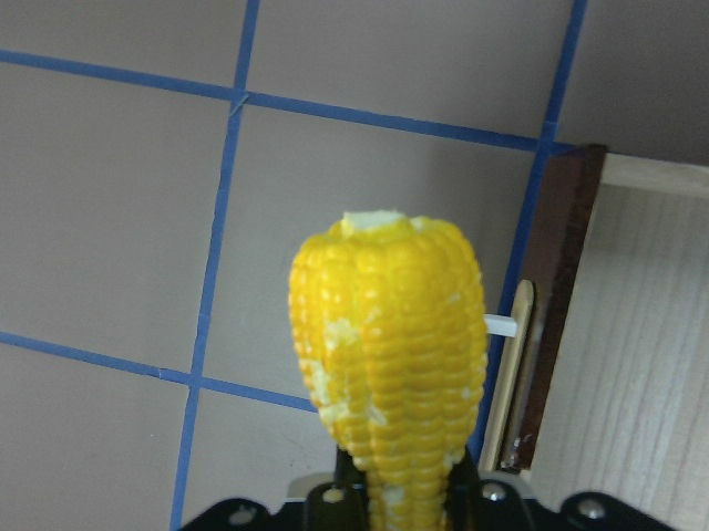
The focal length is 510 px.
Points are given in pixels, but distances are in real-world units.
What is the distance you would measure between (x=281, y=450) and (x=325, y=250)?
1.195 feet

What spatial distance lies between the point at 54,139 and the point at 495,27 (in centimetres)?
36.8

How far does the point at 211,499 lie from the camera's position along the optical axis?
45.7 cm

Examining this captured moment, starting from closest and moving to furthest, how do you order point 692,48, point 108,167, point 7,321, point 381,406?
1. point 381,406
2. point 692,48
3. point 108,167
4. point 7,321

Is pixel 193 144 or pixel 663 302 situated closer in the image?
pixel 663 302

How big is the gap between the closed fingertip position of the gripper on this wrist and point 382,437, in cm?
4.3

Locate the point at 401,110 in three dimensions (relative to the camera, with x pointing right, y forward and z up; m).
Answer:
(0.034, 0.396, 0.122)

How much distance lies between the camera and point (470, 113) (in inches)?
15.40

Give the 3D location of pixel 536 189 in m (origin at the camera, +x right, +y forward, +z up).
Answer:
(0.136, 0.391, 0.059)

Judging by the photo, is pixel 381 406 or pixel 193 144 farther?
pixel 193 144

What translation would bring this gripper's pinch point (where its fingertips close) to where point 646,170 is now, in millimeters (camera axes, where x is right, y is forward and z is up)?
(111, 59, 99)

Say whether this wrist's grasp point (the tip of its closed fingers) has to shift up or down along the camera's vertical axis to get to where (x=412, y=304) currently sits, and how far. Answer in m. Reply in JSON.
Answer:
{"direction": "up", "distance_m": 0.049}

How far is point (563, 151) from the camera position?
1.268 feet

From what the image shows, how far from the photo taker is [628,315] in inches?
15.32

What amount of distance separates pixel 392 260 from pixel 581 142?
32.6cm

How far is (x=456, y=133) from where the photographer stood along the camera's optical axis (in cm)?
39.3

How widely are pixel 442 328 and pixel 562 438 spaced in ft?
1.13

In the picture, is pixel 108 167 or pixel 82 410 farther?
pixel 82 410

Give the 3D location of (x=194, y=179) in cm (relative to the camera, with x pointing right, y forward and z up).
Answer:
(-13.4, 42.1, 7.2)

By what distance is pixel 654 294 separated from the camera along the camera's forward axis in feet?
1.26

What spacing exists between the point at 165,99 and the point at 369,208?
18.8 centimetres

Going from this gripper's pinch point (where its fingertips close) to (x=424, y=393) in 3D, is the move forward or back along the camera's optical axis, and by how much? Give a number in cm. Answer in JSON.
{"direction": "back", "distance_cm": 4.1}

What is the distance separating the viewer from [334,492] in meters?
0.11

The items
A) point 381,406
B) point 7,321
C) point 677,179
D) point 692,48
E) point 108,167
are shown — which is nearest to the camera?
point 381,406

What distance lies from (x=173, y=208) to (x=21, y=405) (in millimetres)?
236

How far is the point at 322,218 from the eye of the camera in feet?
1.36

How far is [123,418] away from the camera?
0.46 m
